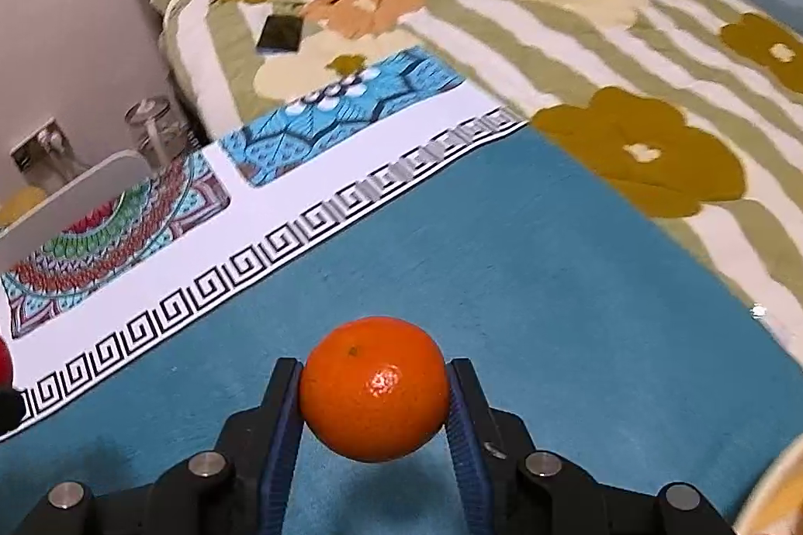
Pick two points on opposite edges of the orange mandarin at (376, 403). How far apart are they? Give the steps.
Real size ≈ 3.4 cm
Opposite edges: (359, 318), (388, 461)
Apparent size = √((388 - 359)² + (461 - 318)²) = 146 px
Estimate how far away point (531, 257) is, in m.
0.25
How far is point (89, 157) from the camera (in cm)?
123.6
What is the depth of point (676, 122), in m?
0.54
